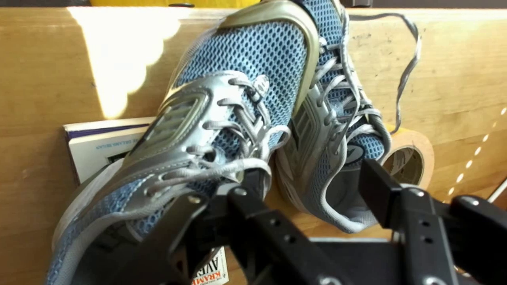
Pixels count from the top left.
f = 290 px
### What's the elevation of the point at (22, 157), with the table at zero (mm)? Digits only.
0

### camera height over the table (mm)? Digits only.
293

